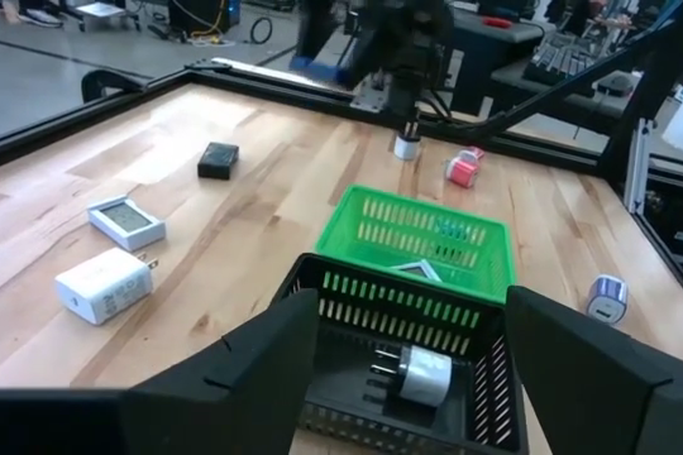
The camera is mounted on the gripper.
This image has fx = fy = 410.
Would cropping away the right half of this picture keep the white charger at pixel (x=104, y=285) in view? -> yes
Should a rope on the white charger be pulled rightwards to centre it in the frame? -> yes
